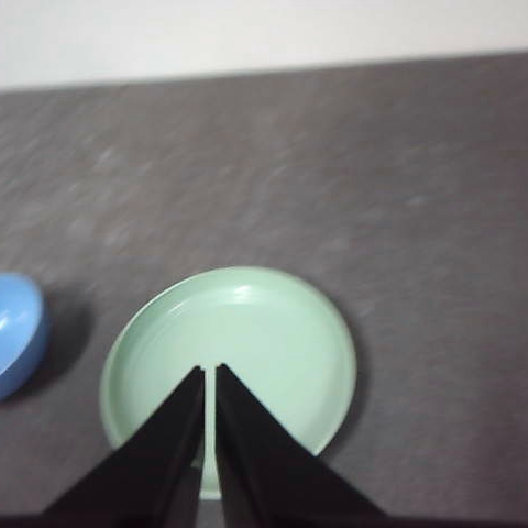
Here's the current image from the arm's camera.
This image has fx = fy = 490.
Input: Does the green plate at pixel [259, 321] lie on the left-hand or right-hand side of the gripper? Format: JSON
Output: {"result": "right"}
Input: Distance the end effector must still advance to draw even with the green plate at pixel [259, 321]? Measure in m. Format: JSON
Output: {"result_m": 0.28}
